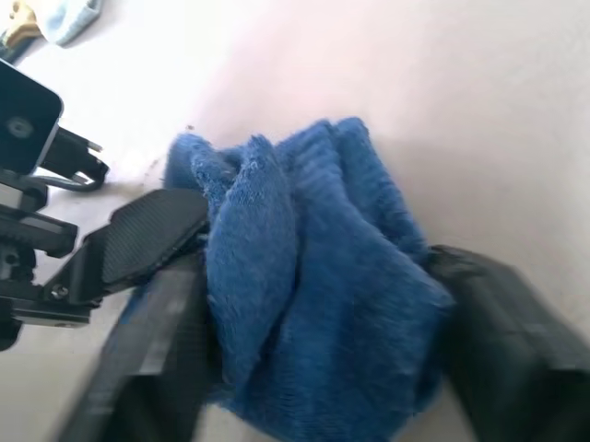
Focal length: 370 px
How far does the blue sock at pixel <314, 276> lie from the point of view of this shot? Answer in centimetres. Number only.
8
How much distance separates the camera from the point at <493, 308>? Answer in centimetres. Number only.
6
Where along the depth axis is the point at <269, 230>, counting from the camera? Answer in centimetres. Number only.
8
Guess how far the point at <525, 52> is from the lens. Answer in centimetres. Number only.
12
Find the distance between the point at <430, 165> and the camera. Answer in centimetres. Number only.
11
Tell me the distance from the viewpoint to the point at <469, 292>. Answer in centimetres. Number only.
7
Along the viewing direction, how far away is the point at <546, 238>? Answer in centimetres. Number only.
9
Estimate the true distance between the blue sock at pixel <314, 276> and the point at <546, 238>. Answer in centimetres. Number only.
6
